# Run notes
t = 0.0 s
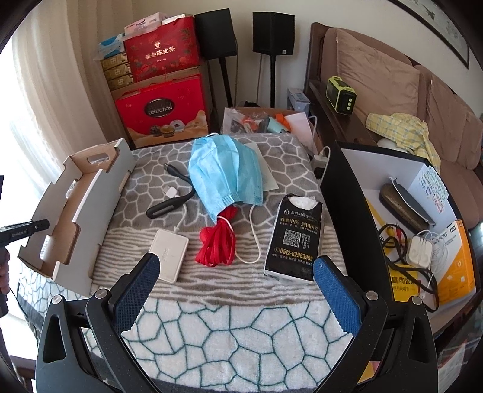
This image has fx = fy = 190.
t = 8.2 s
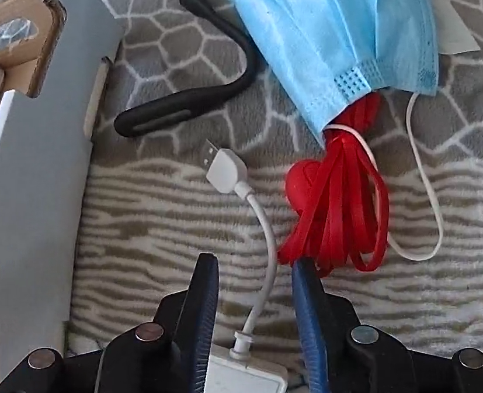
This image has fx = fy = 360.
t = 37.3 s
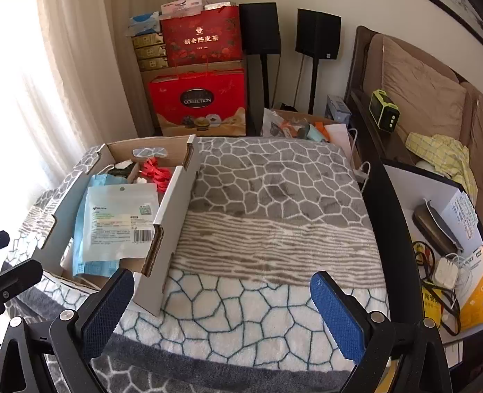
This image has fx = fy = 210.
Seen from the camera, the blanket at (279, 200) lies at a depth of 30.4cm.
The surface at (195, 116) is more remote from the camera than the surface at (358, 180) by 16.6cm.
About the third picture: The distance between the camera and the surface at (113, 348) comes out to 15.3cm.
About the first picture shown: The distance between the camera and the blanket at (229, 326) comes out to 14.9cm.
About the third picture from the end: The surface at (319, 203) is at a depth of 21.1cm.
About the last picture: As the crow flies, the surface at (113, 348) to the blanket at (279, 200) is 28.7cm.
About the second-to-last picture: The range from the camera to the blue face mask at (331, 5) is 12.7cm.
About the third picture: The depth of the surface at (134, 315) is 18.5cm.
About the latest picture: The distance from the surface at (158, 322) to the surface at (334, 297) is 18.4cm.
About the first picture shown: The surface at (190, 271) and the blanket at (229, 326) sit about 7.2cm from each other.
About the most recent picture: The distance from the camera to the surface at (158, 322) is 18.2cm.
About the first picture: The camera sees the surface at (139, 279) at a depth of 7.9cm.
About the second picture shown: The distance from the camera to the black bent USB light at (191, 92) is 16.8cm.
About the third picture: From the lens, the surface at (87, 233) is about 19.8cm away.
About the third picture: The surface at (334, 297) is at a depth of 8.1cm.
